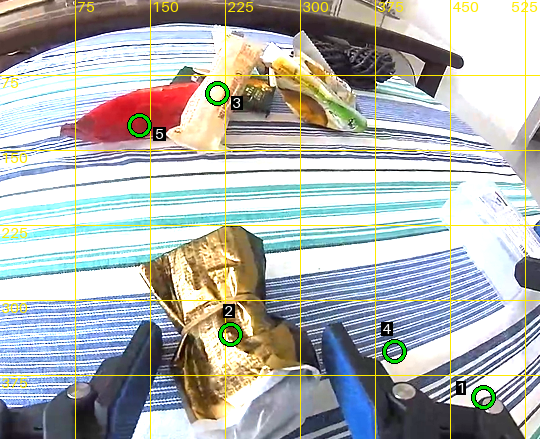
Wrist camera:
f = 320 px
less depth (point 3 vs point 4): point 4
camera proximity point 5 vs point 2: point 2
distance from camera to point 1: 12.4 centimetres
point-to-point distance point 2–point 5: 14.8 centimetres
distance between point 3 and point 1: 23.2 centimetres
